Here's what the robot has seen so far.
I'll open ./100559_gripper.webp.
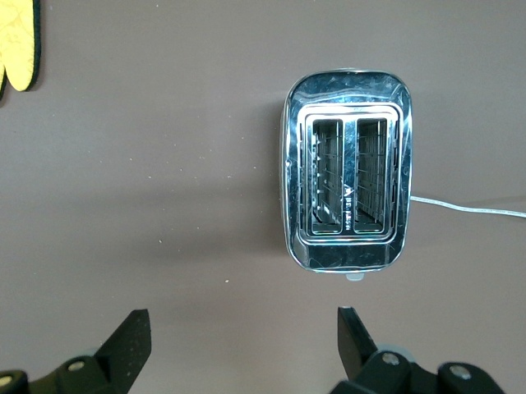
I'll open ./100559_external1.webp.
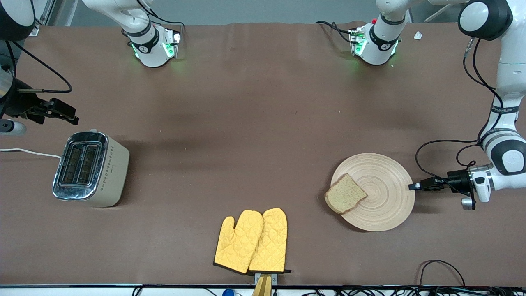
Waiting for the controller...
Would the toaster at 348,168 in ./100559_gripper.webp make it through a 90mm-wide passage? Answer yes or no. No.
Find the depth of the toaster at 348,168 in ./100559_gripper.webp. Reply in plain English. 381mm from the camera.
